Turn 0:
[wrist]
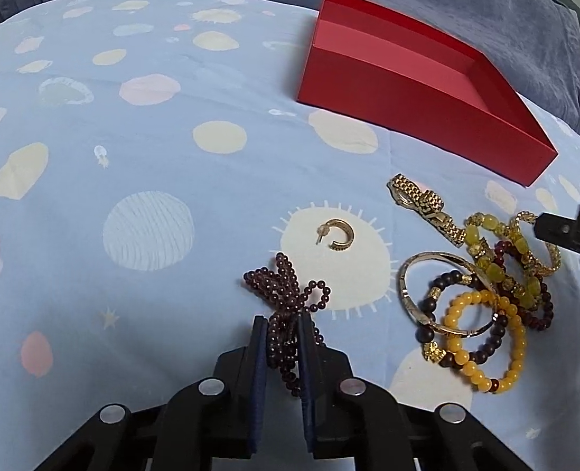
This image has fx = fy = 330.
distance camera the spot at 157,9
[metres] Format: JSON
{"value_m": 0.321}
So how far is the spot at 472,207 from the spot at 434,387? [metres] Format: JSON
{"value_m": 0.140}
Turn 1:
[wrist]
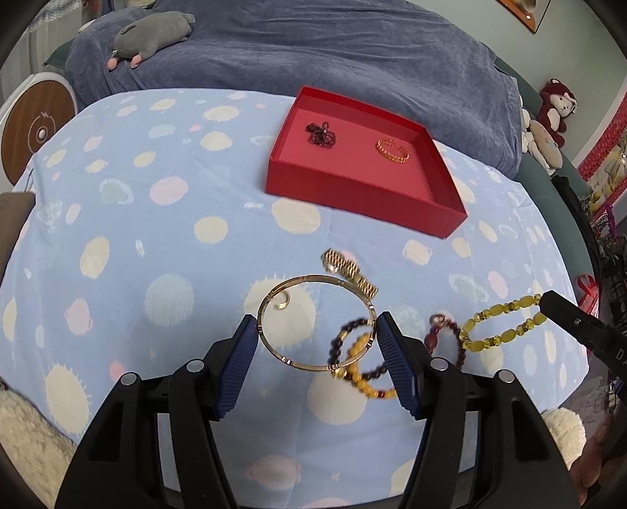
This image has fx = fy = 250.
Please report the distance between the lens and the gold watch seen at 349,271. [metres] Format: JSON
{"value_m": 0.228}
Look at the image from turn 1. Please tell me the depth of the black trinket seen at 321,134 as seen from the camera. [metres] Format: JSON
{"value_m": 0.341}
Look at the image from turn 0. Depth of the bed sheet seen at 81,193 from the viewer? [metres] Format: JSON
{"value_m": 0.151}
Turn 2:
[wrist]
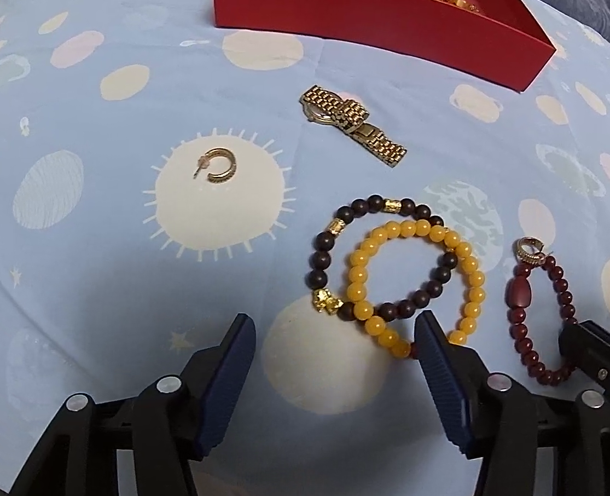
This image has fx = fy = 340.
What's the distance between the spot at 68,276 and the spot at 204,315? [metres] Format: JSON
{"value_m": 0.069}
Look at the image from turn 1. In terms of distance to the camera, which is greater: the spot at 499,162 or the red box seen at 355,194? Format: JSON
{"value": "spot at 499,162"}
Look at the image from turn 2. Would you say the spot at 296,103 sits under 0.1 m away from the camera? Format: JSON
{"value": false}
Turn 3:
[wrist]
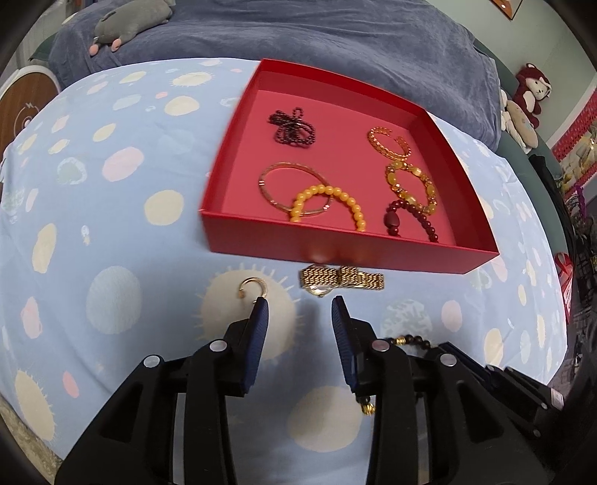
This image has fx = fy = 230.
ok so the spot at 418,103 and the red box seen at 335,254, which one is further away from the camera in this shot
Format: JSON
{"value": "spot at 418,103"}
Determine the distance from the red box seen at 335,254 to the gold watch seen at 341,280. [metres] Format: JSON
{"value_m": 0.020}
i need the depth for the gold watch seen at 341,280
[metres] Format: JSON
{"value_m": 0.154}
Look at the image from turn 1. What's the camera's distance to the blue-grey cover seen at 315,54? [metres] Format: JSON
{"value_m": 0.784}
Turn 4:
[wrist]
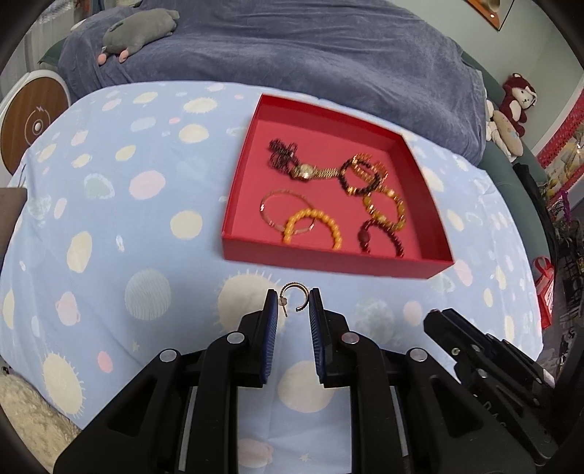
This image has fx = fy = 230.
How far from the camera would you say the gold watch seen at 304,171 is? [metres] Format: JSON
{"value_m": 0.265}
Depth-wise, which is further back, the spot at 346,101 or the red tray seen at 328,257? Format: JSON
{"value": "spot at 346,101"}
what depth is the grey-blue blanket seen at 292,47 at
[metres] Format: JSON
{"value_m": 0.725}
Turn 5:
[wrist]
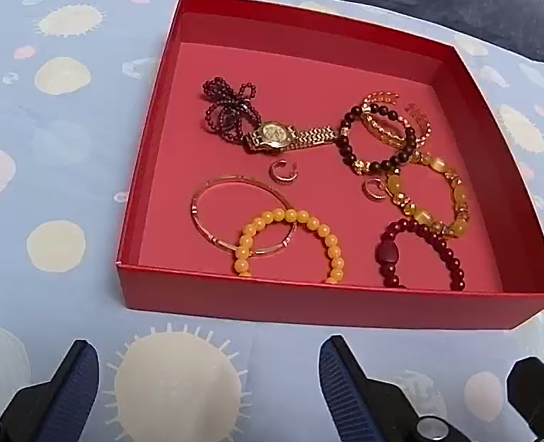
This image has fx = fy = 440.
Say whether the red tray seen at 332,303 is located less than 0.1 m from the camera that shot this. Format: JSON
{"value": false}
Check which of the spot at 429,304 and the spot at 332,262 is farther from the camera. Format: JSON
{"value": "spot at 332,262"}
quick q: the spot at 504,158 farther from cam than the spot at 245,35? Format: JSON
{"value": false}
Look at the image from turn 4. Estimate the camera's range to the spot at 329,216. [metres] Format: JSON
{"value_m": 0.255}
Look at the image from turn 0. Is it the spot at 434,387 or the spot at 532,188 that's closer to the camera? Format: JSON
{"value": "spot at 434,387"}
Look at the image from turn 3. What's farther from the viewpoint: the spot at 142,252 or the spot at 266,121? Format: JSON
{"value": "spot at 266,121"}
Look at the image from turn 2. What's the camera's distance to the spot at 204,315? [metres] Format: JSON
{"value_m": 0.127}
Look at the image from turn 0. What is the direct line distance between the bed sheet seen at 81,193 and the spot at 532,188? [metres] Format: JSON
{"value_m": 0.379}
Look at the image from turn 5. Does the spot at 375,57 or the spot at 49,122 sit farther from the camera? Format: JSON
{"value": "spot at 375,57"}
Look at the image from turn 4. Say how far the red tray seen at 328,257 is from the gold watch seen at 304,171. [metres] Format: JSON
{"value_m": 0.126}
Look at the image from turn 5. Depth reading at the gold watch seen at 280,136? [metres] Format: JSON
{"value_m": 0.283}
